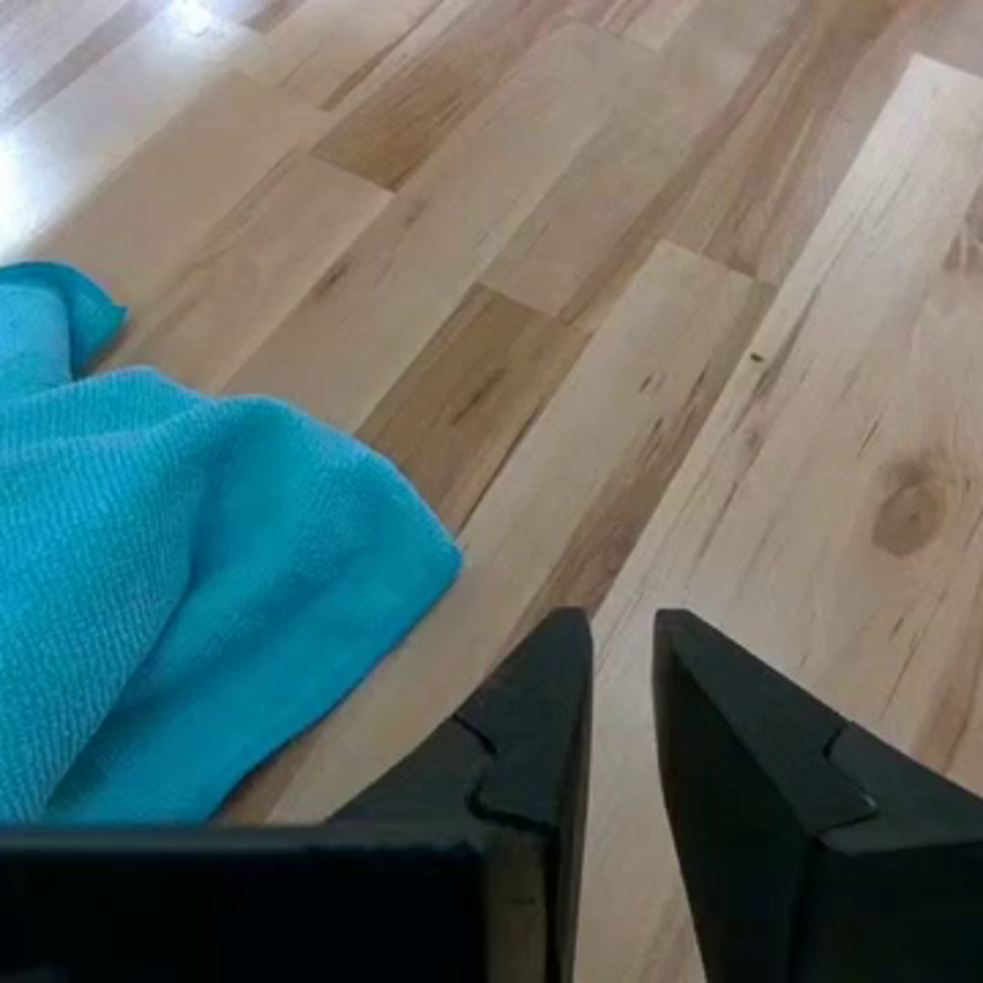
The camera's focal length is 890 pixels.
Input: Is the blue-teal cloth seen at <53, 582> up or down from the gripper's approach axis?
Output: Move the gripper down.
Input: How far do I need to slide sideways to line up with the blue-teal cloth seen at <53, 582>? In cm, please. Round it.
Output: Approximately 11 centimetres to the left.
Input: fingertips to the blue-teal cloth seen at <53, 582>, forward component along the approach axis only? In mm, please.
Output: About 68 millimetres.
